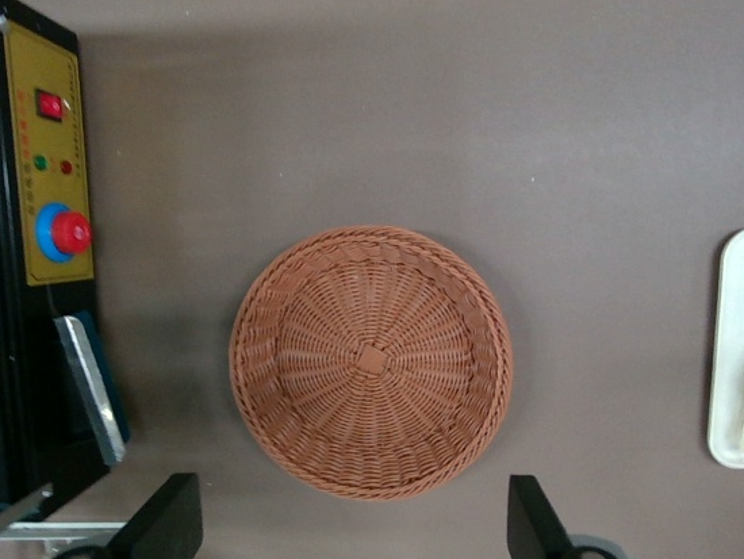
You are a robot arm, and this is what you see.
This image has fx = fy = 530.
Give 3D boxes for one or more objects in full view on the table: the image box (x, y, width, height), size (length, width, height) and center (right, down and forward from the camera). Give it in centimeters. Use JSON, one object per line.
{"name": "brown wicker basket", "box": [230, 226, 283, 273], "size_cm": [28.3, 28.2, 5.7], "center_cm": [-0.1, 8.9, 56.2]}

